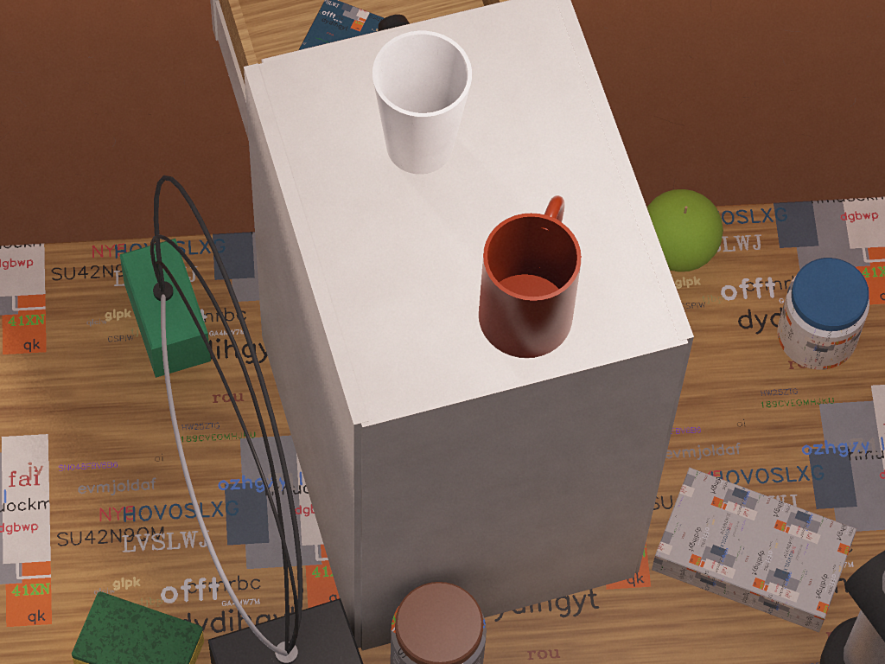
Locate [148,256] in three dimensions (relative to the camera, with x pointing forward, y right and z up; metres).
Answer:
(2.733, -0.271, 0.070)

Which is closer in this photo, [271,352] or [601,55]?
[271,352]

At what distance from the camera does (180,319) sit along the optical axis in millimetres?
2706

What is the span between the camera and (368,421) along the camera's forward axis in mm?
2201

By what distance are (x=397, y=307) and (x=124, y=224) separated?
1013mm

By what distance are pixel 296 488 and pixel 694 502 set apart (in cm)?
36.1

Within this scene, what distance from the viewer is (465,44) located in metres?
2.345

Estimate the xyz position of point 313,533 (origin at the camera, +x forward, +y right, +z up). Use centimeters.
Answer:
(268.7, -11.7, -18.2)

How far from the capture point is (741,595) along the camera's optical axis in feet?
8.695

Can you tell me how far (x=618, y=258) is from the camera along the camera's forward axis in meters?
2.266

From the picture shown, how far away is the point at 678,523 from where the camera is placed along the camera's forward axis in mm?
2660

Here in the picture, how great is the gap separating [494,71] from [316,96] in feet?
0.465

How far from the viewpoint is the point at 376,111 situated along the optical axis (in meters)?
2.317

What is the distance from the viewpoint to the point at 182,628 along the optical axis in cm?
260.8

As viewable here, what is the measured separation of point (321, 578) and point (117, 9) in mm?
582

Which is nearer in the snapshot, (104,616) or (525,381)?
(525,381)

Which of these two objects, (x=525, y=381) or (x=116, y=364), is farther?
(x=116, y=364)
